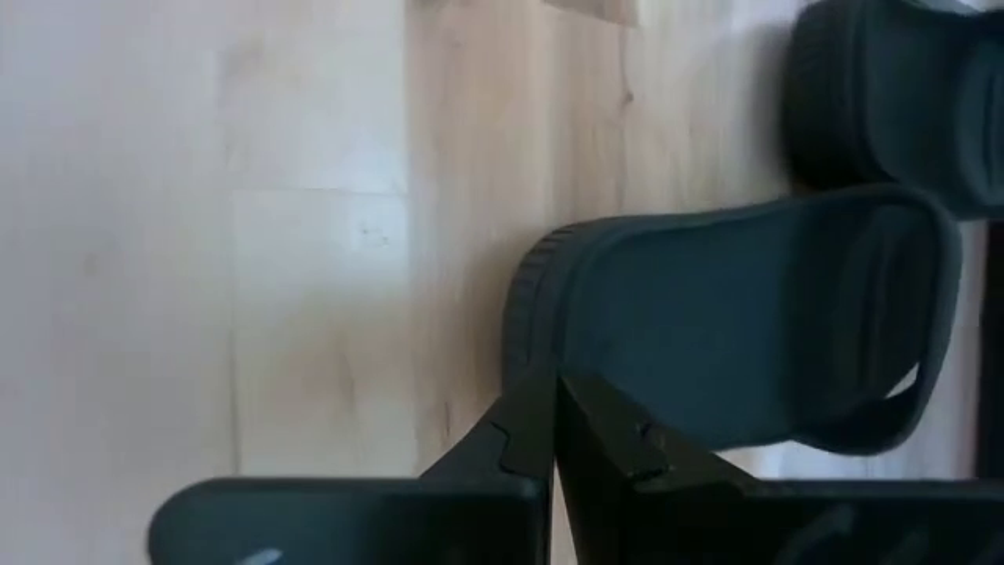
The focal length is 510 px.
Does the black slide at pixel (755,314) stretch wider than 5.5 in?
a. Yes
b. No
b
